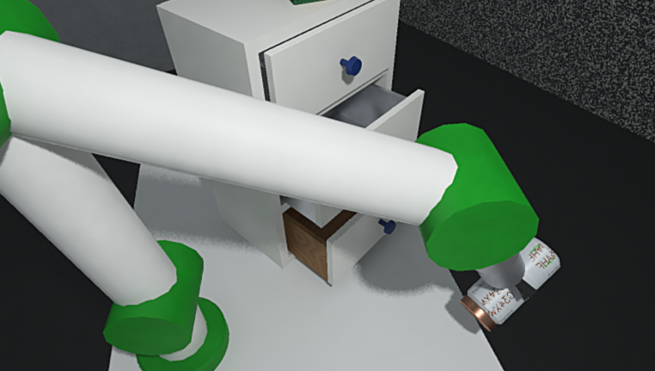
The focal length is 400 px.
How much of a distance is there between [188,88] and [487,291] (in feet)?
1.607

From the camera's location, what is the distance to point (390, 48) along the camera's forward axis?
0.669 m

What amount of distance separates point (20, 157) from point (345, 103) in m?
0.581

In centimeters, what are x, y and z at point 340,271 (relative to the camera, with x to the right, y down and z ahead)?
(2.4, 15.2, 70.9)

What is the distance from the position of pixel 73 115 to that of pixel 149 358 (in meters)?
0.451

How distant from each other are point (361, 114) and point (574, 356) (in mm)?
1279

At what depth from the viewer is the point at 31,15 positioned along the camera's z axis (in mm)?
330

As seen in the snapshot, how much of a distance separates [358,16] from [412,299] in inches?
18.80

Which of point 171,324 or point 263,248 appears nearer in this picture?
point 171,324

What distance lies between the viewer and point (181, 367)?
1.972ft

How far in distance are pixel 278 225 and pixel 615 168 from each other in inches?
86.00

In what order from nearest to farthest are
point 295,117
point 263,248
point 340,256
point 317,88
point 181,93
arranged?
point 181,93
point 295,117
point 317,88
point 340,256
point 263,248

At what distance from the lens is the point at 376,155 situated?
14.28 inches

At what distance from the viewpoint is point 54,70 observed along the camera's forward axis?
29.6 cm

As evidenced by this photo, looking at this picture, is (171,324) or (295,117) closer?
(295,117)

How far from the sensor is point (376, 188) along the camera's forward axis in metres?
0.365

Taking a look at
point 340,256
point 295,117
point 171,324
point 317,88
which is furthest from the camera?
point 340,256

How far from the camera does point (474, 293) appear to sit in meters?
0.594

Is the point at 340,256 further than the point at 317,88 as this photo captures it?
Yes

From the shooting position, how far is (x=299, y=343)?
0.661 metres

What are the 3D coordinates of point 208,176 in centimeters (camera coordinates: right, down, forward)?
(-10.5, -0.8, 35.3)

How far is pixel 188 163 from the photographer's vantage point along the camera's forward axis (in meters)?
0.335

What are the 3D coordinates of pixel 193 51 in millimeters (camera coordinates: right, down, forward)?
(-183, -183, 542)
